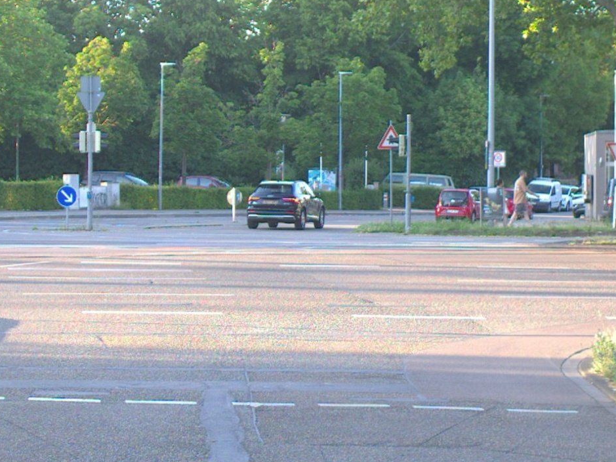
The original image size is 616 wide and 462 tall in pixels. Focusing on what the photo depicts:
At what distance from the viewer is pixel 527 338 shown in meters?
23.1

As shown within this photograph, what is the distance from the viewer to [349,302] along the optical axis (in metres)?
27.1

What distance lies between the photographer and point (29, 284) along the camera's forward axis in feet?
96.7

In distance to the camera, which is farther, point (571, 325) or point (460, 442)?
point (571, 325)

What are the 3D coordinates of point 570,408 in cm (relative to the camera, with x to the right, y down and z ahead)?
(193, 130, 1662)

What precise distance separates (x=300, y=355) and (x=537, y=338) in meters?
3.77

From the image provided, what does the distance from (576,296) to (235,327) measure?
6.69m

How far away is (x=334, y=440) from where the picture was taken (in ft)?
46.4

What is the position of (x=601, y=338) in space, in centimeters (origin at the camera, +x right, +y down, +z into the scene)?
(299, 109, 2300)

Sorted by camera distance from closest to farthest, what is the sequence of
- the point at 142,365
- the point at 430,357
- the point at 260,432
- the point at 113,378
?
the point at 260,432
the point at 113,378
the point at 142,365
the point at 430,357

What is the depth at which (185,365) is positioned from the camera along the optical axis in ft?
62.3

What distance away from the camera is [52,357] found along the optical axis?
19242 millimetres

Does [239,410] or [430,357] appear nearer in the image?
[239,410]

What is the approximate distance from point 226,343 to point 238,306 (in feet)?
16.6

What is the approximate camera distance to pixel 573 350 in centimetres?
2134

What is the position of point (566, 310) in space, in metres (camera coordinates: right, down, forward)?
(3.05, 0.93, 26.58)

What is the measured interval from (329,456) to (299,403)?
109 inches

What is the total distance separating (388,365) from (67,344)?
3179mm

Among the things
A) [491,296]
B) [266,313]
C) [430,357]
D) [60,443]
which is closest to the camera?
[60,443]

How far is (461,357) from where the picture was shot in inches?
810

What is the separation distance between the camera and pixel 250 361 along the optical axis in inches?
768

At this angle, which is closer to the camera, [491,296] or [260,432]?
[260,432]

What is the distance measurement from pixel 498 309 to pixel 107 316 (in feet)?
16.5
